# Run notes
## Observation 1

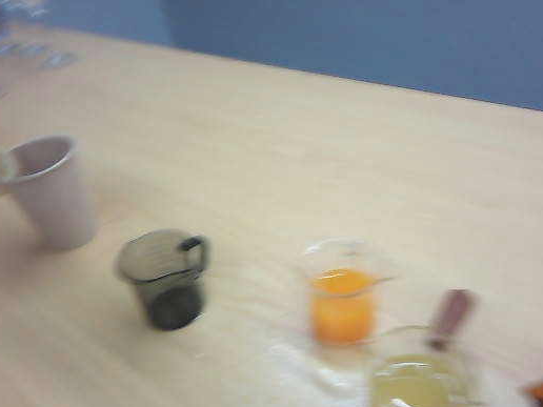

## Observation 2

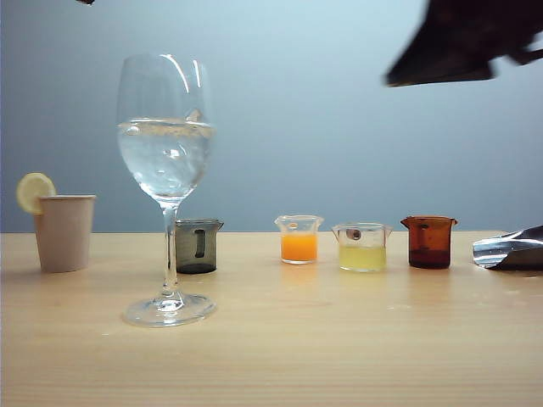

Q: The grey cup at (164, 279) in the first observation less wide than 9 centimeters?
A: yes
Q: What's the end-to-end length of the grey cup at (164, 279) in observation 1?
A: 8.2 centimeters
